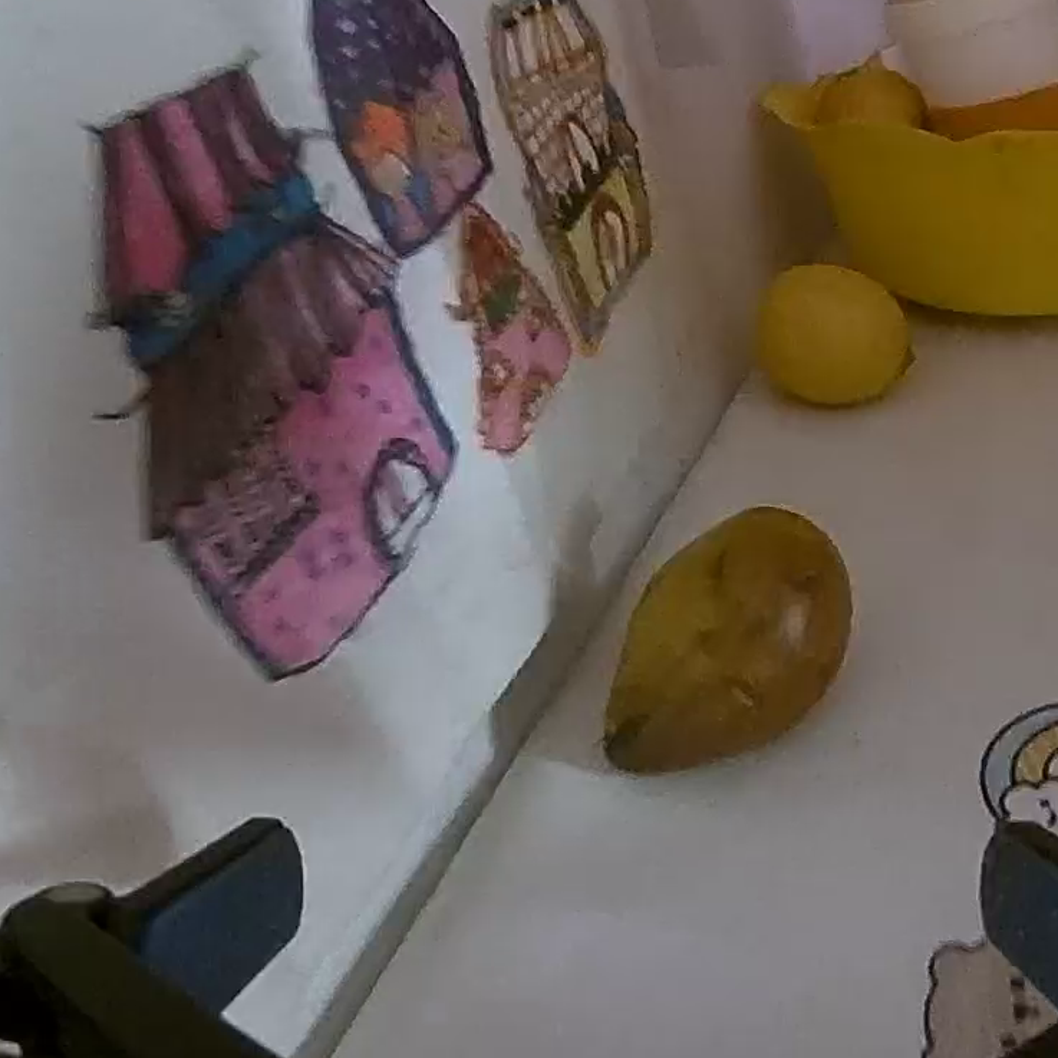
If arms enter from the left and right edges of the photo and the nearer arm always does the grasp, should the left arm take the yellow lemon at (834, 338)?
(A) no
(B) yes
A
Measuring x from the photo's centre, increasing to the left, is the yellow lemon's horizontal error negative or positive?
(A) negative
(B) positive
A
